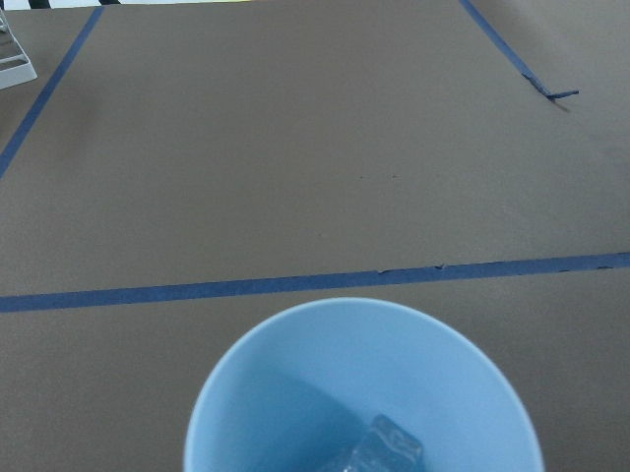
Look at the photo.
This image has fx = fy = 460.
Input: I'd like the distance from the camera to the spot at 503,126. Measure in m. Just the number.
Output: 0.337
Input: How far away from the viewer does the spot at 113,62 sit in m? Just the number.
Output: 0.406
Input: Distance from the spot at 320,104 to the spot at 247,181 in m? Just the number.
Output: 0.104
